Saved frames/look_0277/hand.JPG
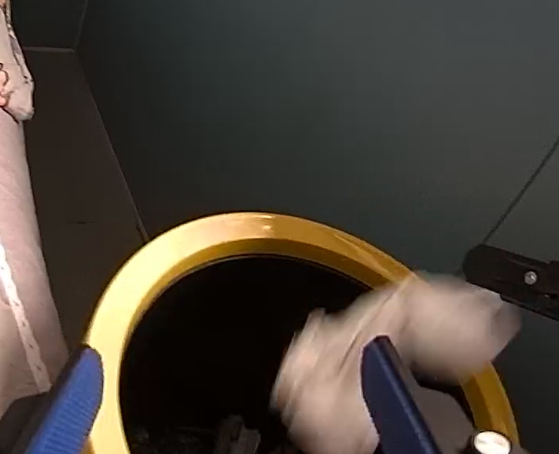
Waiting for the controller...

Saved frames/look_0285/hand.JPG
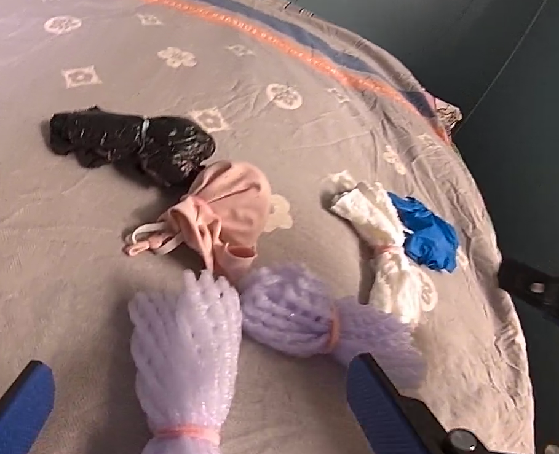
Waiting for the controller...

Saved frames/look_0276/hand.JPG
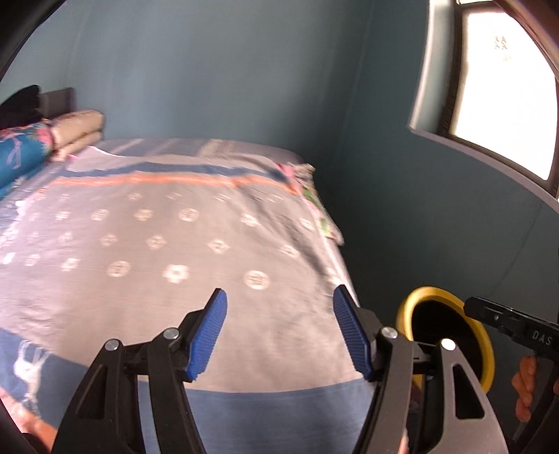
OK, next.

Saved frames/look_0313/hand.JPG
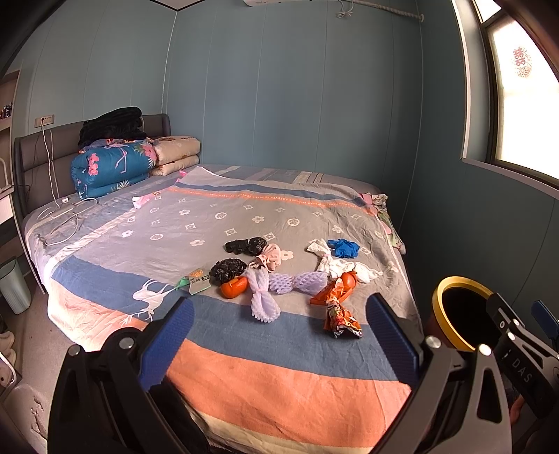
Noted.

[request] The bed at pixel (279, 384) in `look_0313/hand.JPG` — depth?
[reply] 0.269 metres, roughly.
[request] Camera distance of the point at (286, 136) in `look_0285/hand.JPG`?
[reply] Looks like 0.388 metres.
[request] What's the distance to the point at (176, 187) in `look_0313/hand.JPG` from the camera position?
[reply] Roughly 1.062 metres.
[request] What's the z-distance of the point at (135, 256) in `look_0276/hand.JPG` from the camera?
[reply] Maybe 0.390 metres.
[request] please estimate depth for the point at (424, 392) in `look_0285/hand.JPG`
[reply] Around 0.251 metres.
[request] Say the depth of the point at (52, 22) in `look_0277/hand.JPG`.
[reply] Approximately 1.448 metres.
